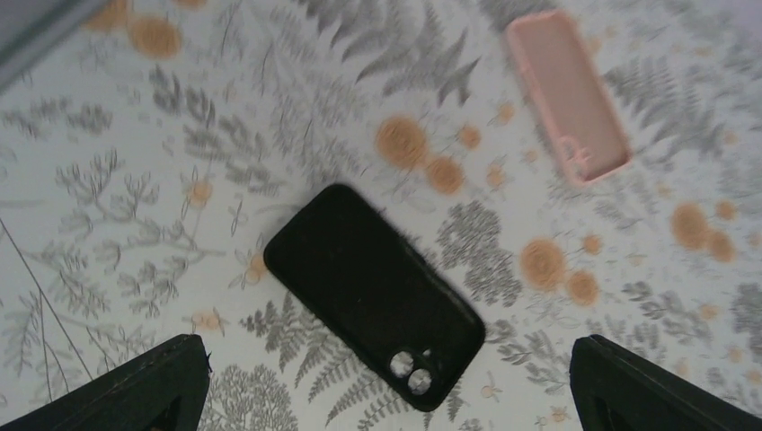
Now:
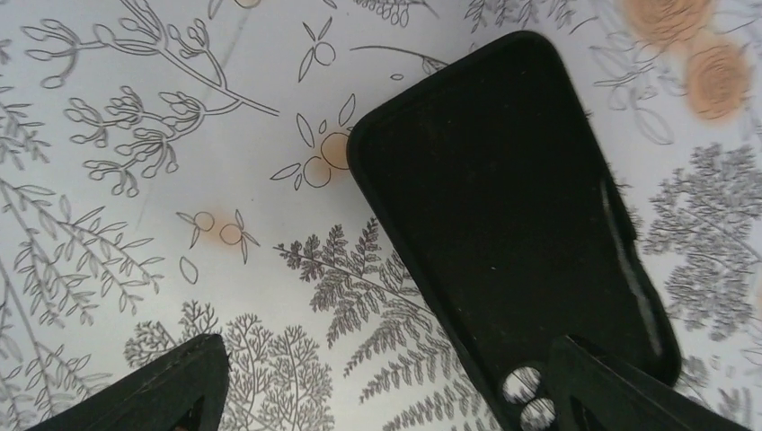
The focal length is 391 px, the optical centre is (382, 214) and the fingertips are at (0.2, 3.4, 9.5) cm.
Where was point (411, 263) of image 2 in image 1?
[314, 310]
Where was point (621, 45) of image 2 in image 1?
[389, 173]
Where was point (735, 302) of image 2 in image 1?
[508, 281]
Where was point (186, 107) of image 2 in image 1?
[178, 263]
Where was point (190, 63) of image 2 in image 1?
[176, 242]
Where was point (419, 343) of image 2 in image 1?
[333, 356]
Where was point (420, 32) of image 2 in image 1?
[287, 196]
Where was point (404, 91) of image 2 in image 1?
[286, 224]
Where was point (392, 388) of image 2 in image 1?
[325, 388]
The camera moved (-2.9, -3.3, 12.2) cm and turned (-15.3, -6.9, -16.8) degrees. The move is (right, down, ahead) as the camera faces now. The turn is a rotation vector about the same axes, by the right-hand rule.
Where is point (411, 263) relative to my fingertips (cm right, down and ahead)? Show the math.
Same point in image 1: (314, 310)
Lens distortion: small
Without the rotation = (314, 310) rotated by (15.3, 6.9, 16.8) degrees = (354, 188)
Disparity in y = 188 - 263 = -75 px
Pixels from centre = 188 - 214 = -26 px
Depth = (focal length * move down - pixels from centre * move ahead) / disparity = (391 * (-3.3) - (-26) * 12.2) / (-75) = (-1290.3 - (-317.2)) / (-75) = -973.1 / (-75) = 13.0 cm
Right of the camera = (x - centre x) * depth / focal length = (411 - 382) * 13.0 / 391 = 1.0 cm
Down from the camera = (y - centre y) * depth / focal length = (263 - 214) * 13.0 / 391 = 1.6 cm
From the fingertips = (right, down, depth) - fingertips = (1.0, 1.6, 13.0) - (0.2, 3.4, 9.5) = (0.8, -1.8, 3.5) cm
If I closed now, would that point be between the fingertips? no
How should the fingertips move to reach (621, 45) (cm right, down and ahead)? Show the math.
Same point in image 1: (389, 173)
Lens distortion: small
Without the rotation = (389, 173) rotated by (15.3, 6.9, 16.8) degrees = (467, 73)
Disparity in x = 467 - 621 = -154 px
Pixels from centre = 467 - 382 = 85 px
Depth = (focal length * move right - pixels from centre * move ahead) / disparity = (391 * (-2.9) - 85 * 12.2) / (-154) = (-1133.9 - 1037) / (-154) = -2170.9 / (-154) = 14.1 cm
Right of the camera = (x - centre x) * depth / focal length = (621 - 382) * 14.1 / 391 = 8.6 cm
Down from the camera = (y - centre y) * depth / focal length = (45 - 214) * 14.1 / 391 = -6.1 cm
From the fingertips = (right, down, depth) - fingertips = (8.6, -6.1, 14.1) - (0.2, 3.4, 9.5) = (8.4, -9.5, 4.6) cm
If I closed now, would that point be between the fingertips? no
